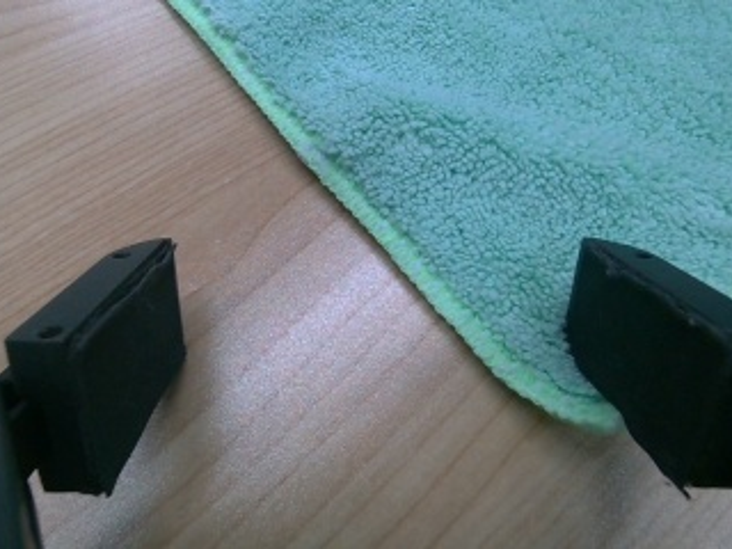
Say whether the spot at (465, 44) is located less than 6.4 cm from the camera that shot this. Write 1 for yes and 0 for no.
0
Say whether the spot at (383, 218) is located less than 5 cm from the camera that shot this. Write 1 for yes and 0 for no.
0
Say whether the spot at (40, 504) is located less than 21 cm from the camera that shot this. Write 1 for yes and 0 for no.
1
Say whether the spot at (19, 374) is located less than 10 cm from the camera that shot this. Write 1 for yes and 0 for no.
1
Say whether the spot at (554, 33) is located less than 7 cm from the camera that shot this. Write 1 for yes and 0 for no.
0
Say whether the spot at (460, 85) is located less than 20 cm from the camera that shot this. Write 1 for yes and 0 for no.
1
